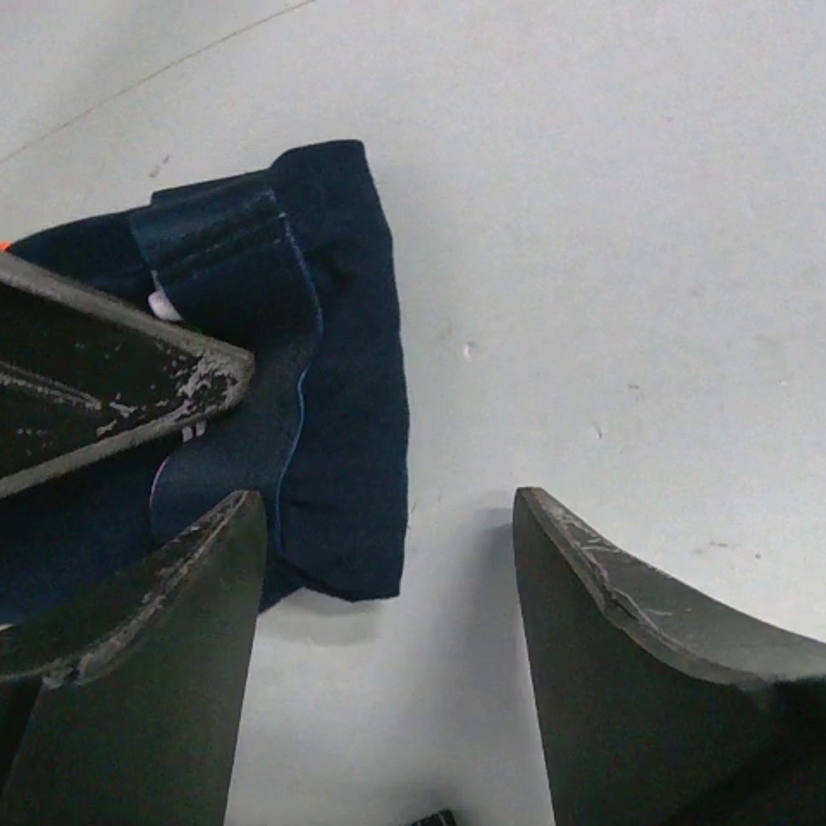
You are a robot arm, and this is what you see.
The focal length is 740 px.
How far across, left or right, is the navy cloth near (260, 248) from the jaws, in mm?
left 27 millimeters
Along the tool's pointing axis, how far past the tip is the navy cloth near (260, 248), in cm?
4.7 centimeters
